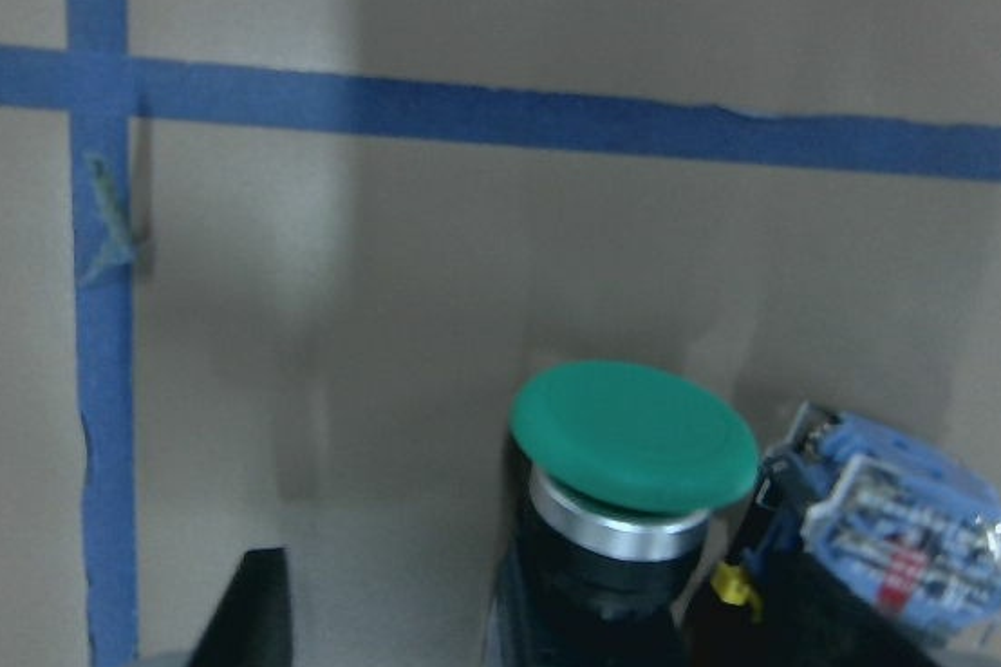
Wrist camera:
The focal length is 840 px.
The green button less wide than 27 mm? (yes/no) No
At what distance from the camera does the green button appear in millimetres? 133 mm
